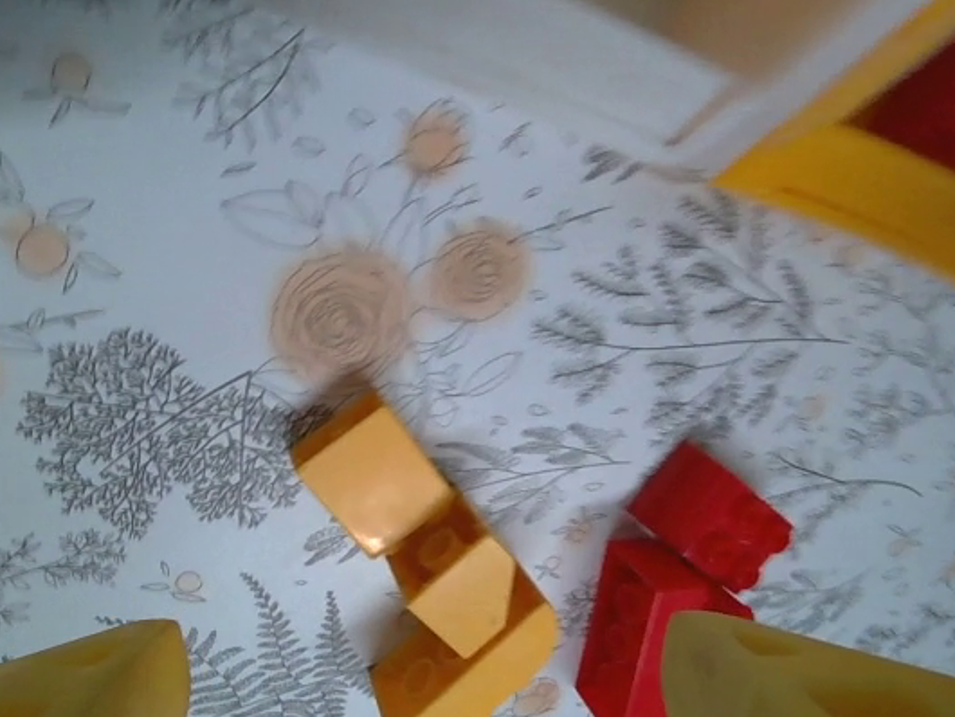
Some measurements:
### From this photo, how wide is the yellow brick at <451, 568>? No need to be exact.
3 cm

### Quick one: depth of the yellow brick at <451, 568>? No need to be exact.
20 cm

